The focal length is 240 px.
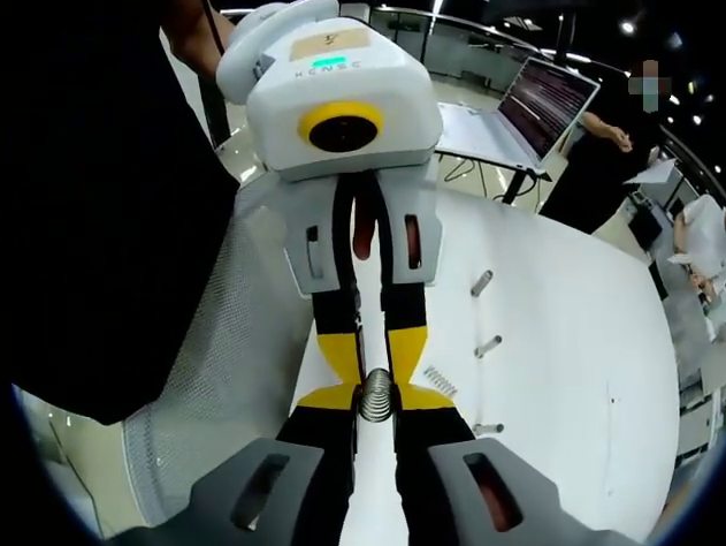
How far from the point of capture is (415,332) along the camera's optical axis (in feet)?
0.388

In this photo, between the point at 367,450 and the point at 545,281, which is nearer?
the point at 367,450

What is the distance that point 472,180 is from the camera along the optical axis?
1926 mm

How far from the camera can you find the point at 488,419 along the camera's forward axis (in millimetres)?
248

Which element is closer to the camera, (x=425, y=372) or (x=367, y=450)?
(x=367, y=450)

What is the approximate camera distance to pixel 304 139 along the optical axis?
0.072 metres

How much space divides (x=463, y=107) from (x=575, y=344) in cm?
66.7

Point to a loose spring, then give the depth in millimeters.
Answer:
(437,383), 281 millimeters

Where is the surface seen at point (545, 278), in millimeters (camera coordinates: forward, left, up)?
(391, -368, -8)

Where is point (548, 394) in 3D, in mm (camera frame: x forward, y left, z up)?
(259, -284, -186)

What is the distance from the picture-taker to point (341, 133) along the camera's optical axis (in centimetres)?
6.9

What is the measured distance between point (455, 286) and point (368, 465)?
0.953 feet

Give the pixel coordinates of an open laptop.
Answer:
(545, 100)

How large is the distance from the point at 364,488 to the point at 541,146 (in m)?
0.634

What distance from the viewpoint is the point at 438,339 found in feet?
1.043

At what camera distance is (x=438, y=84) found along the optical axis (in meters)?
3.888

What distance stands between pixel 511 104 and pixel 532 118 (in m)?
0.141

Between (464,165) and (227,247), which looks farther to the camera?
(464,165)

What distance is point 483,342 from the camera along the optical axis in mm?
315
